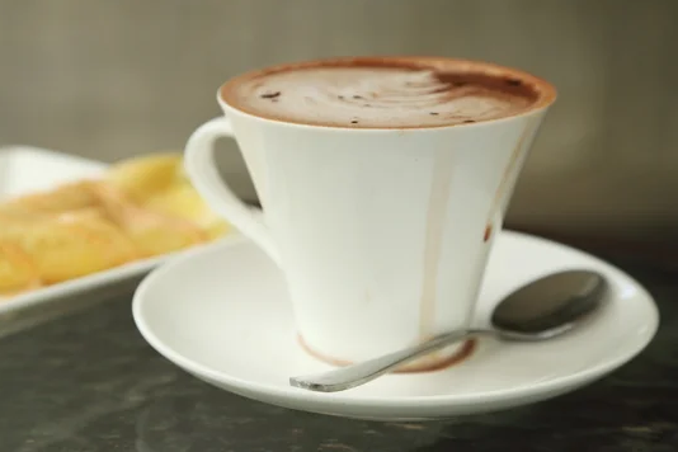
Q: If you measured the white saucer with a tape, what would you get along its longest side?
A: Somewhere around 143 millimetres.
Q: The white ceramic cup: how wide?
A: Best guess: 79 millimetres.
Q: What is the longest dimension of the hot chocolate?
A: It comes to about 95 millimetres.
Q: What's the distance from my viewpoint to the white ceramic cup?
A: About 385 millimetres from the camera.
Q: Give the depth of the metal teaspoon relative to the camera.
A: 418 millimetres, roughly.
